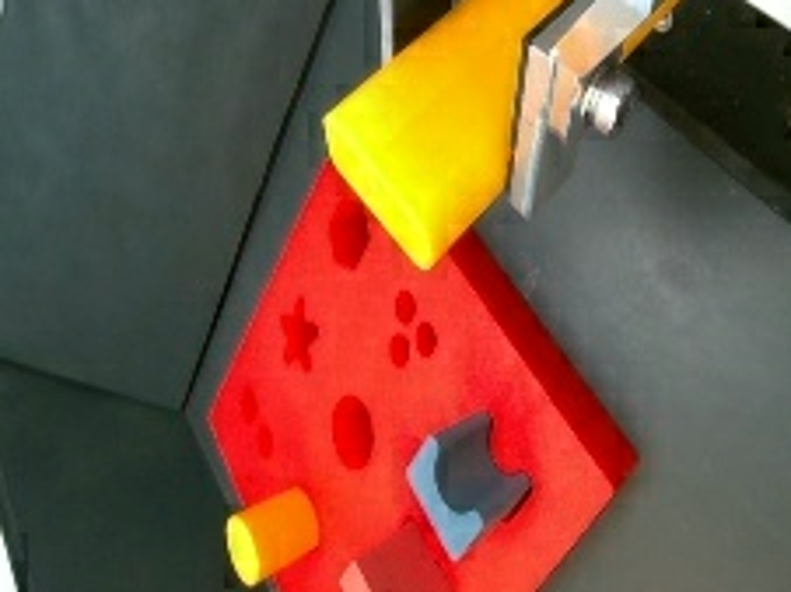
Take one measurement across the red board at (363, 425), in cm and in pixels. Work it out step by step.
Physical size ≈ 24.7 cm
Opposite edges: (246, 329), (543, 574)
Size in the image = √((543 − 246)² + (574 − 329)²) = 385 px
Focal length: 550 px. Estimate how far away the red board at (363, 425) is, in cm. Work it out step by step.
Depth = focal length × physical size / size in the image = 550 × 24.7 / 385 = 35.3 cm
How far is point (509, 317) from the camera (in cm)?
30.7
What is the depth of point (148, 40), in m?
0.418
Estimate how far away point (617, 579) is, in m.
0.303
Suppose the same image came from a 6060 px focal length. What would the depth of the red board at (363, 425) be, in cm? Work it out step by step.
Depth = focal length × physical size / size in the image = 6060 × 24.7 / 385 = 388.8 cm
